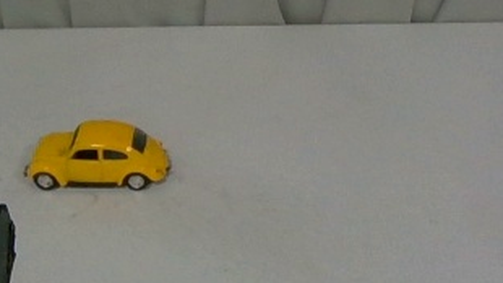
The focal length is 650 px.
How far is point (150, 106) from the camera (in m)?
0.587
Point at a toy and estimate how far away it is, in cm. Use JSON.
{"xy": [106, 150], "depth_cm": 45.8}
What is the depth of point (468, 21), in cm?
67.4
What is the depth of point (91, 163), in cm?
46.1
